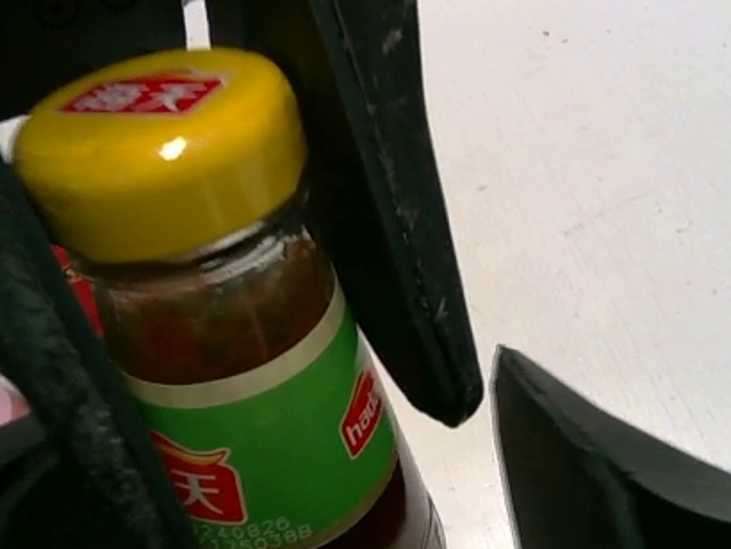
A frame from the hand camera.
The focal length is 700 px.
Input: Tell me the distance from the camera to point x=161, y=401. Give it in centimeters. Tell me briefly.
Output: 8.8 centimeters or so.
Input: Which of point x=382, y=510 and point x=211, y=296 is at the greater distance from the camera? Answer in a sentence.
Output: Point x=382, y=510 sits farther back.
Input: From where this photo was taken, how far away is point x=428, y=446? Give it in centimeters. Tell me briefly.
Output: Depth: 36.0 centimeters.
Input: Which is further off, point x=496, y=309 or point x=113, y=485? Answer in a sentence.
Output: Point x=496, y=309 is the farther one.
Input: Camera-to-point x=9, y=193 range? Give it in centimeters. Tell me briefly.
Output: Roughly 6.5 centimeters.
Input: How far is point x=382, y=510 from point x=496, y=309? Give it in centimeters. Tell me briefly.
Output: 29.6 centimeters or so.
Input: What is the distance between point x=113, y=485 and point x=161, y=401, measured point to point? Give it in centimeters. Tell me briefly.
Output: roughly 1.6 centimeters
